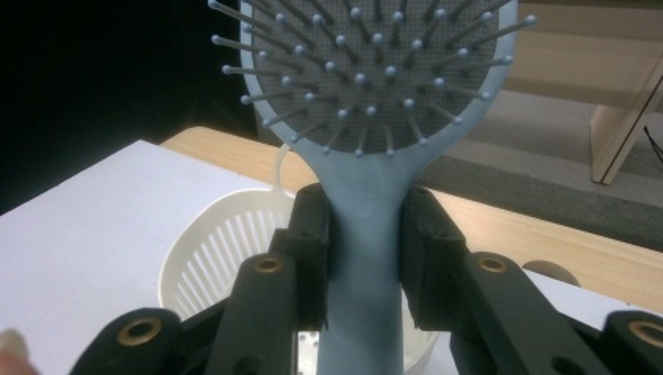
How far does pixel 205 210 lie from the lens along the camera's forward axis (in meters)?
0.224

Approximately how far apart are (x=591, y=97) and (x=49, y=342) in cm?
166.3

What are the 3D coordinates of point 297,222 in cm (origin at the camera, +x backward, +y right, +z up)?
(-8.2, -0.8, -0.8)

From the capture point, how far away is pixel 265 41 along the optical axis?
83mm

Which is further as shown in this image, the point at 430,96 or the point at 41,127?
the point at 41,127

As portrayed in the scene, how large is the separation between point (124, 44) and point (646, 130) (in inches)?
87.37

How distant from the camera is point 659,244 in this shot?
3.861ft

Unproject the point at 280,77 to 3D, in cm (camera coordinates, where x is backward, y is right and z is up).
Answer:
(-8.5, -1.3, 2.7)

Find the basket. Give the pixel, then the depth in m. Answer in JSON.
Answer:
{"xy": [211, 250], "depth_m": 0.236}

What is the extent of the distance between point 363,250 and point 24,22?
3.716 ft

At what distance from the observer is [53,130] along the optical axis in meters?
0.922

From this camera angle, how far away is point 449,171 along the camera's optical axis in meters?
1.551

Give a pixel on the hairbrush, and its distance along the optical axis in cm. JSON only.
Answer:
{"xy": [368, 86], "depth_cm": 8.2}

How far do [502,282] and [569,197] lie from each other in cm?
159.2

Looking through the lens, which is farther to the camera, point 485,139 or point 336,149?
point 485,139

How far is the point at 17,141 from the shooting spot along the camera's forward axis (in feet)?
2.823

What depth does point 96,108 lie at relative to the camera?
1009mm

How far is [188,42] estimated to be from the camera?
1.213 meters

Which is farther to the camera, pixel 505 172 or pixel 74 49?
pixel 505 172
